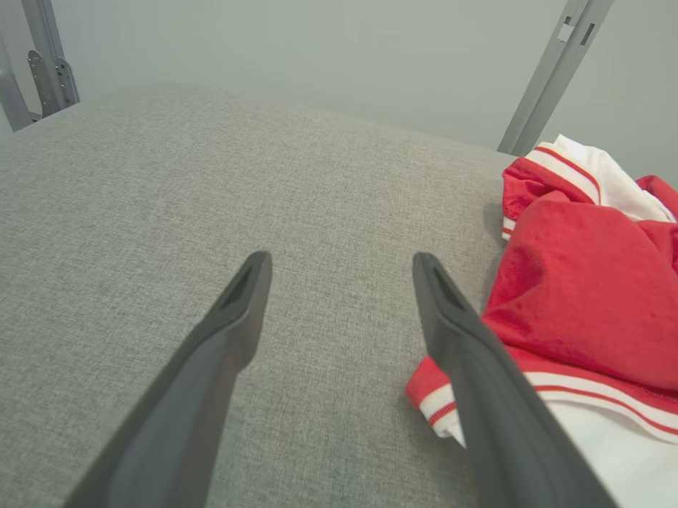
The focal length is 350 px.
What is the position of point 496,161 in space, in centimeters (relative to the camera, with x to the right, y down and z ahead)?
(16.0, -9.5, 35.9)

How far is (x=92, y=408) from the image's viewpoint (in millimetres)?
139

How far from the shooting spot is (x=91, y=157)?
0.25 meters

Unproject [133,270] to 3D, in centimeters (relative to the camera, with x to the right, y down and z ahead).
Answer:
(-11.0, 0.9, 18.5)

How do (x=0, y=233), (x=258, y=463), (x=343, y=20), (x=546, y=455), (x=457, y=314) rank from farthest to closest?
1. (x=343, y=20)
2. (x=0, y=233)
3. (x=258, y=463)
4. (x=457, y=314)
5. (x=546, y=455)

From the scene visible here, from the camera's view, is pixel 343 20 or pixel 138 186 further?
pixel 343 20

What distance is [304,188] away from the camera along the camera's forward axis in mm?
262

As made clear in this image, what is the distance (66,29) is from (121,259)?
0.73m

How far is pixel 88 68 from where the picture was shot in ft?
2.21

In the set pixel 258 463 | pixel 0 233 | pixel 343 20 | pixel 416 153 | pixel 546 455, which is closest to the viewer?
pixel 546 455

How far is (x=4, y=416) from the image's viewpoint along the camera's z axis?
131mm

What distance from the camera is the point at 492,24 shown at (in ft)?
1.97

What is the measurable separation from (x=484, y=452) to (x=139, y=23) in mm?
818

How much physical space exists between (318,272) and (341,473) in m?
0.10

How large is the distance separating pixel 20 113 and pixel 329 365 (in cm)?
80.0

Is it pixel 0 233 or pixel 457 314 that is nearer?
pixel 457 314

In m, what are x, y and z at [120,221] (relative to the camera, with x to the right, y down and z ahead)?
(-0.132, -0.020, 0.209)

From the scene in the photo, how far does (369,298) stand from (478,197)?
0.16 m

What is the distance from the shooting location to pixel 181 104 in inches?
13.40

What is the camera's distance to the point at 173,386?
0.07 meters

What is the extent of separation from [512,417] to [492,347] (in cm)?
1.5

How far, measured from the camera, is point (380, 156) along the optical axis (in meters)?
0.32

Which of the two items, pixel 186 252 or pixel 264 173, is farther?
pixel 264 173
